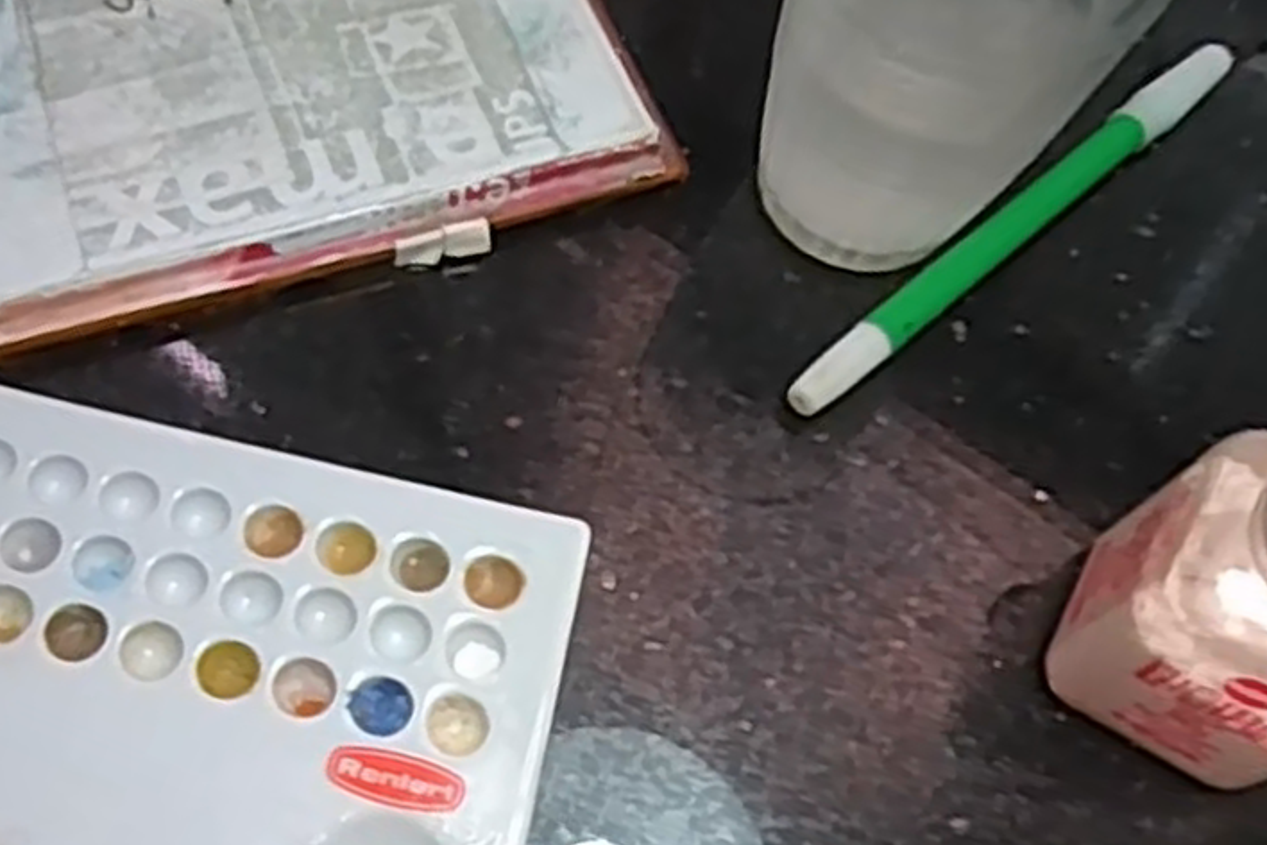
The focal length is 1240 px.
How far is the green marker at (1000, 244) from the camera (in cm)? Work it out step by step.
Edges: (789, 407), (1228, 49)
Real span parallel to the image plane ≈ 12.4 cm
Span in pixels = sqrt((1228 - 789)^2 + (407 - 49)^2) = 566 px
Depth = focal length * real span / span in pixels = 1240 * 12.4 / 566 = 27.2 cm
